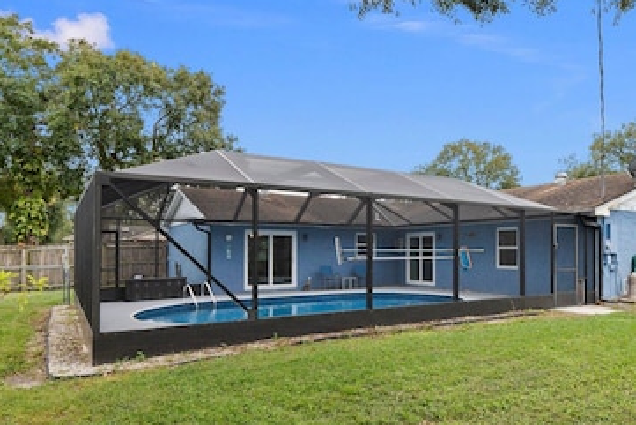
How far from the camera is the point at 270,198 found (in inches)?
683

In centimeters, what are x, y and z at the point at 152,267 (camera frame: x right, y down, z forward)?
(-498, 174, 1789)

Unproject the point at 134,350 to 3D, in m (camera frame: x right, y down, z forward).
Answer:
(-2.26, 1.76, 7.31)

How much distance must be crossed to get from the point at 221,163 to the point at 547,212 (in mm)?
7010

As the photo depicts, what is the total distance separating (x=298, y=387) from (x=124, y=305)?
9.35 metres

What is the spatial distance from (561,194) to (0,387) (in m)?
14.2

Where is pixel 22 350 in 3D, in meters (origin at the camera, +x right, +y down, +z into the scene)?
(-3.89, 1.87, 8.03)

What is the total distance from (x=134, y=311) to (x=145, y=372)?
630 cm

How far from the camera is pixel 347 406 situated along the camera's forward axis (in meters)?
4.60

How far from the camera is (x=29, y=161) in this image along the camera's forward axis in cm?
2315

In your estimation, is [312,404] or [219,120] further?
[219,120]

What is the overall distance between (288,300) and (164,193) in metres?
4.25

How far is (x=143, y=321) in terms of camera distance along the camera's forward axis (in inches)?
420

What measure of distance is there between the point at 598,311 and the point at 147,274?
1337 cm

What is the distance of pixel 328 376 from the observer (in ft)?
18.5

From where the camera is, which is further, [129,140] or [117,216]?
[129,140]

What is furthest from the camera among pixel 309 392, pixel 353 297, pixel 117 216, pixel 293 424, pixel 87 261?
pixel 353 297

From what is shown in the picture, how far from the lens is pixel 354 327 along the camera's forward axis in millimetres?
9014

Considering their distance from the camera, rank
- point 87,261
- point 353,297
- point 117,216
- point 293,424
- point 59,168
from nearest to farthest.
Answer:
point 293,424 < point 87,261 < point 117,216 < point 353,297 < point 59,168

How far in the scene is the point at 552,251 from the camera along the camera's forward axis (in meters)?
11.5

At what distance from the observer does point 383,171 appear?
12.5 meters

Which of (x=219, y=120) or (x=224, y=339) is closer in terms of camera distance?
(x=224, y=339)

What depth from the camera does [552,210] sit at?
37.4 feet
